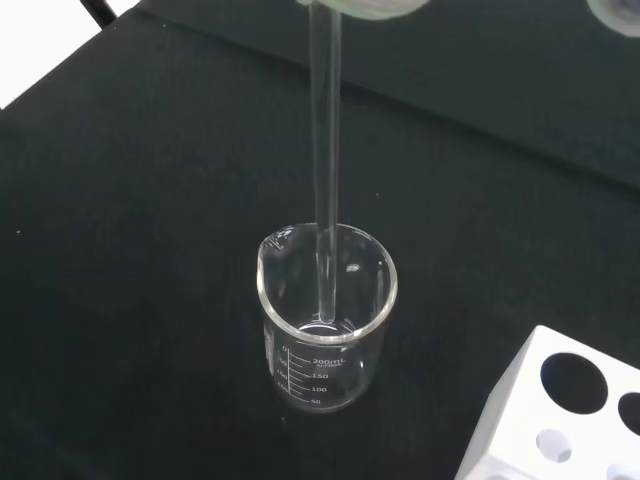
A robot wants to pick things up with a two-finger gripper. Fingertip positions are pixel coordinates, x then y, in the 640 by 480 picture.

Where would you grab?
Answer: [[237, 296], [410, 313]]

